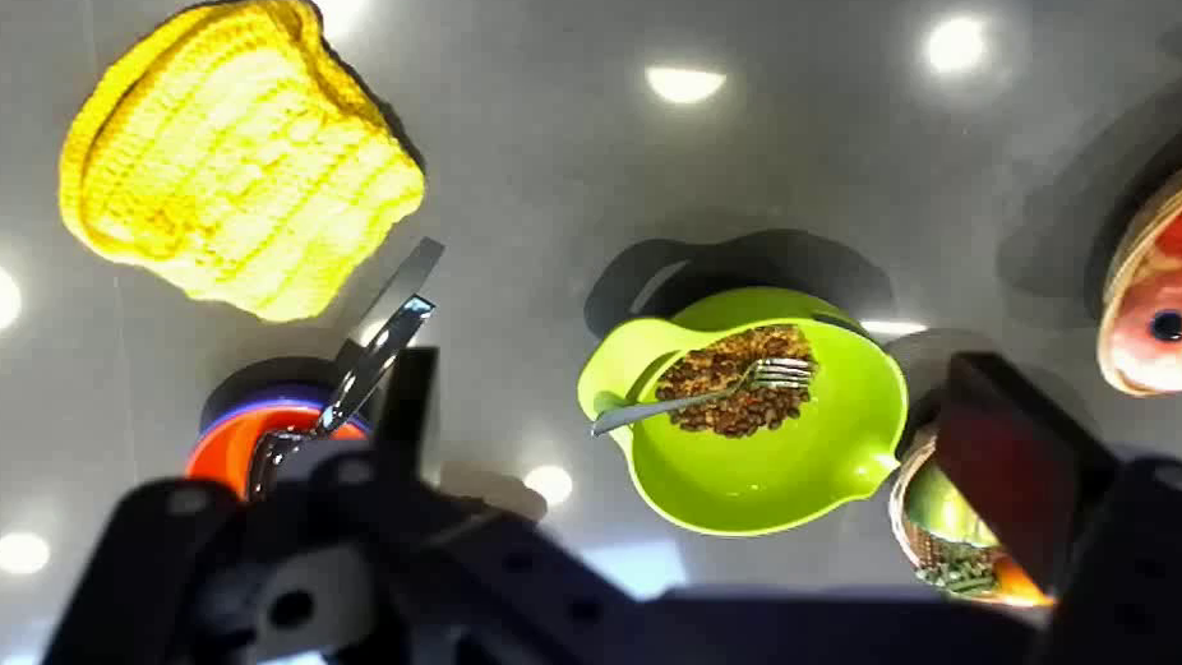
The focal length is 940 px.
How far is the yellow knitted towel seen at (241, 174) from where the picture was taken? About 21.3 in from the camera.
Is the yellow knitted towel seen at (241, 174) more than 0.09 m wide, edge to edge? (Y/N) Y
